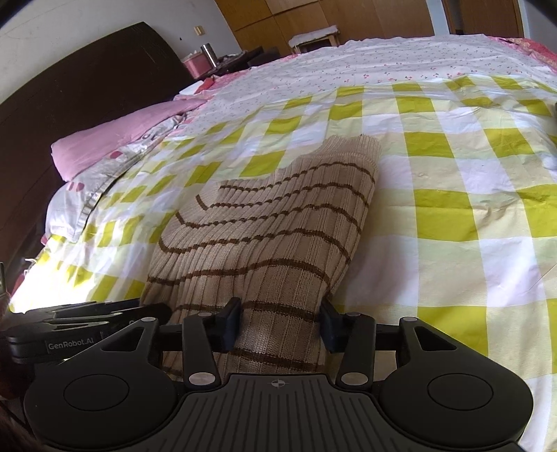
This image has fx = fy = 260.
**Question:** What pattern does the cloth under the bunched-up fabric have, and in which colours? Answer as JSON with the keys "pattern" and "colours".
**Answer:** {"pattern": "checked", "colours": ["yellow", "white"]}

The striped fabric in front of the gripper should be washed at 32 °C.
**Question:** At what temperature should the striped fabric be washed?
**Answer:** 32 °C

**Question:** i need the depth for the sweater at (x=272, y=223)
Report lengths in inches. Roughly is fine. Write numbers in words.
**Answer:** Seven inches.

**Question:** Find the distance between pixel (x=119, y=199) and the camera. Report lengths in inches. Roughly is fine. Write numbers in words.
**Answer:** Twenty-one inches.

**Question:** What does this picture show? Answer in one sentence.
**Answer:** It shows a black gripper at a crumpled, striped piece of fabric lying on a cloth-covered surface.

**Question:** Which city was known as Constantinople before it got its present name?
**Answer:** Istanbul

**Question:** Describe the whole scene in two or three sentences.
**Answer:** A black gripper at the bottom of the view is at the near end of a bunched-up brown piece of fabric with dark stripes. The fabric lies on a checked cloth spread over a broad surface, with a paler patterned cloth further back. A dark rounded object and some pink fabric are on the left, and other items are blurred in the background.

